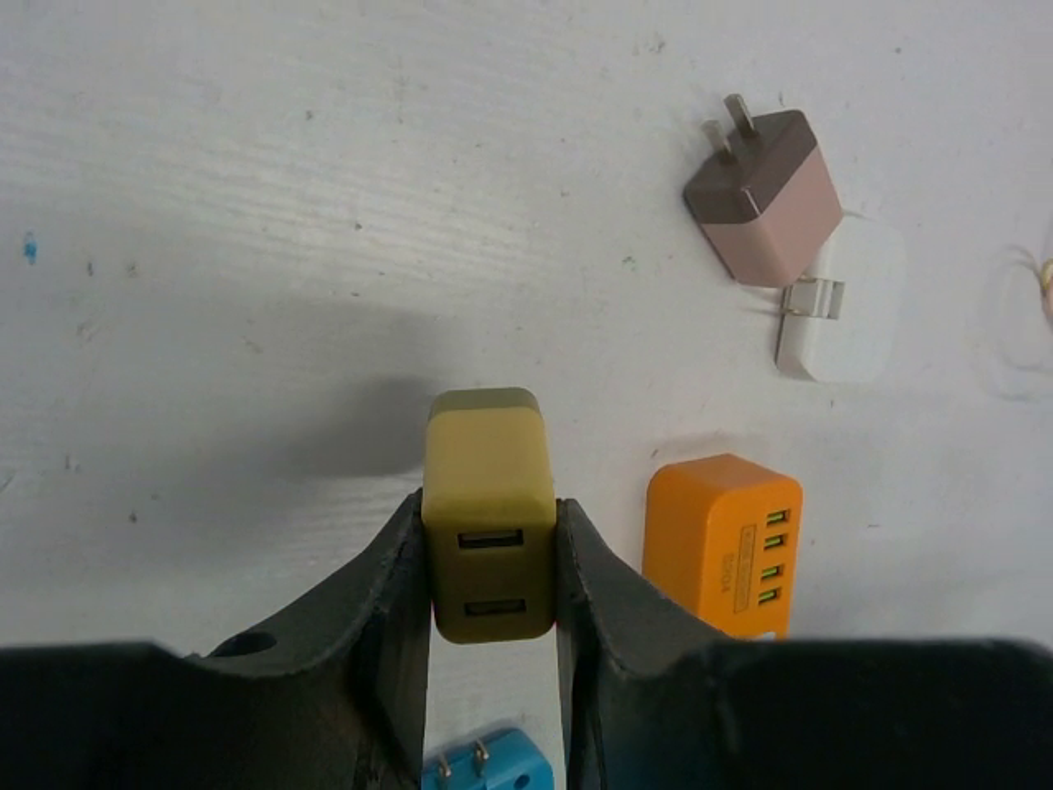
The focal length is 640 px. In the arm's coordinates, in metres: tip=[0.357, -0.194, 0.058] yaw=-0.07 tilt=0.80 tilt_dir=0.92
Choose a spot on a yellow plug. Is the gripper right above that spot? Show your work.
Yellow plug: pixel (487, 511)
Spot straight below the gripper: (428, 454)
Error right in the picture ~ -0.015 m, ignoring height (the point only appears right of the landing spot because of the viewpoint)
Error up in the picture ~ 0.010 m, ignoring height (the point only appears below the landing spot because of the viewpoint)
Picture right, in the arm's axes = (cos(yaw), sin(yaw)) = (cos(-0.07), sin(-0.07)) = (0.998, -0.070)
Picture up, in the arm's axes = (-sin(yaw), cos(yaw)) = (0.070, 0.998)
Move = error right * picture right + error up * picture up = -0.015 * (0.998, -0.070) + 0.010 * (0.070, 0.998) = (-0.014, 0.011) m
Target = tip + move = (0.357, -0.194) + (-0.014, 0.011) = (0.343, -0.183) m
Distance to move = sqrt((-0.014)**2 + 0.011**2) = 0.018 m
Lined up (within 0.02 m)? 0.018 < 0.02, so yes
